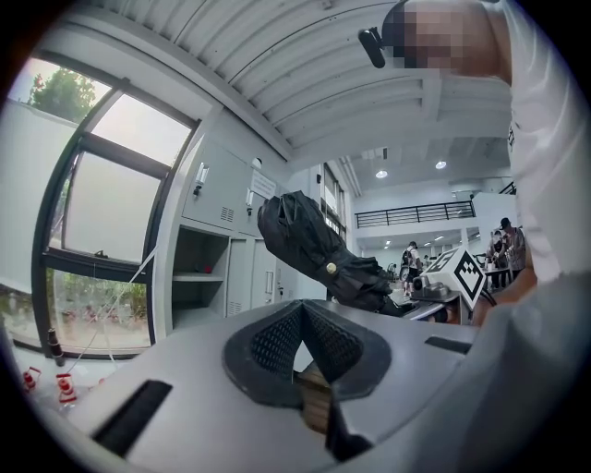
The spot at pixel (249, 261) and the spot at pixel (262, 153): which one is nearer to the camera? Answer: spot at pixel (249, 261)
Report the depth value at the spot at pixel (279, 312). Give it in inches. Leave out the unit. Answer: 3.4
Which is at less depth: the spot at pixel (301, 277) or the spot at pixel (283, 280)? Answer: spot at pixel (283, 280)
